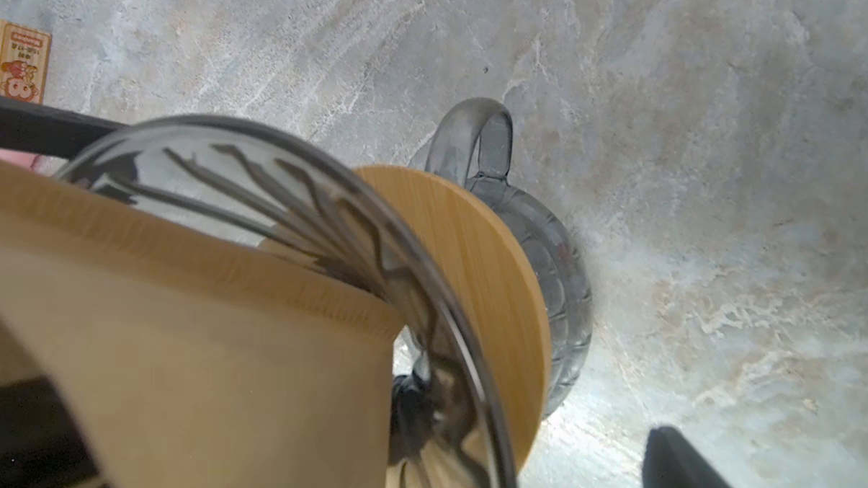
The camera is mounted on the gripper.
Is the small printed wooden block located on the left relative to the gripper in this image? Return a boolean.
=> true
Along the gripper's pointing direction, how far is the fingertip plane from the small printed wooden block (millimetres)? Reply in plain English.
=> Something like 269 millimeters.
